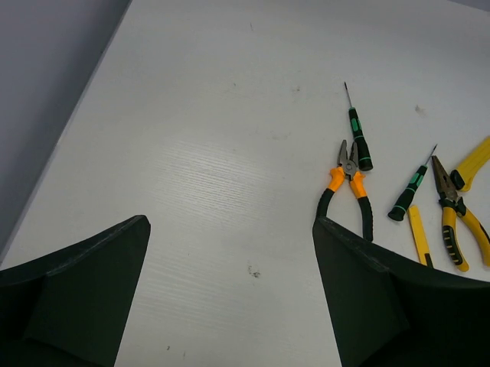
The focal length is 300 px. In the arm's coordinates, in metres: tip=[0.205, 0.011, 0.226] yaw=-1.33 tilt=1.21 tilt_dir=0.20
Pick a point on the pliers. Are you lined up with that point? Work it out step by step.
Pliers: pixel (347, 166)
Going straight down, the gripper lands at: (217, 260)
Offset right in the image ≈ 0.171 m
Offset up in the image ≈ 0.126 m
Image right, in the arm's axes = (cos(yaw), sin(yaw)) = (cos(-1.33), sin(-1.33)) = (0.238, -0.971)
Image up, in the arm's axes = (-sin(yaw), cos(yaw)) = (0.971, 0.238)
Move = offset right · image right + offset up · image up = 0.171 · (0.238, -0.971) + 0.126 · (0.971, 0.238) = (0.163, -0.136) m
Target = tip + move = (0.205, 0.011) + (0.163, -0.136) = (0.368, -0.125) m
Length of the move = √(0.163² + (-0.136)²) = 0.212 m
Lined up (within 0.02 m)? 0.212 ≥ 0.02, so no
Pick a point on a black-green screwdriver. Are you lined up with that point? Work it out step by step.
Black-green screwdriver: pixel (403, 202)
Going straight down, the gripper lands at: (217, 260)
Offset right in the image ≈ 0.241 m
Offset up in the image ≈ 0.077 m
Image right, in the arm's axes = (cos(yaw), sin(yaw)) = (cos(-1.33), sin(-1.33)) = (0.238, -0.971)
Image up, in the arm's axes = (-sin(yaw), cos(yaw)) = (0.971, 0.238)
Move = offset right · image right + offset up · image up = 0.241 · (0.238, -0.971) + 0.077 · (0.971, 0.238) = (0.132, -0.216) m
Target = tip + move = (0.205, 0.011) + (0.132, -0.216) = (0.337, -0.205) m
Length of the move = √(0.132² + (-0.216)²) = 0.253 m
Lined up (within 0.02 m)? 0.253 ≥ 0.02, so no
